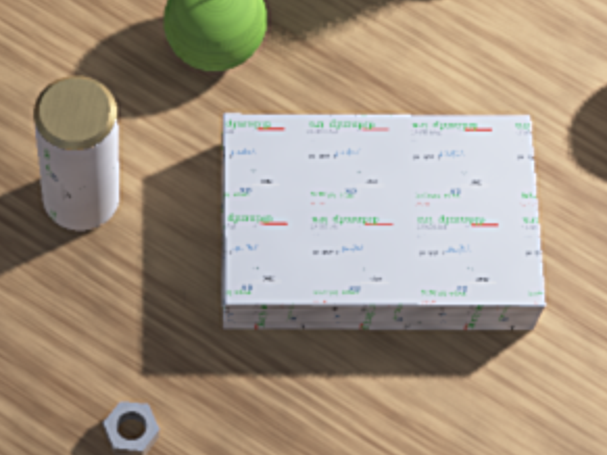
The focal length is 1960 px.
Would you say the box at x=380, y=222 sits under 300 centimetres away from the camera?
Answer:
yes
Would you say point x=180, y=232 sits under 200 centimetres away from the camera?
Answer:
yes
Would you say point x=217, y=38 sits under 200 centimetres away from the camera?
Answer:
yes
Would you say point x=115, y=284 sits under 170 centimetres away from the camera?
Answer:
yes
Would you say point x=107, y=3 sits under 300 centimetres away from the camera?
Answer:
yes
Would you say point x=345, y=220 sits under 60 centimetres away from the camera?
Answer:
no
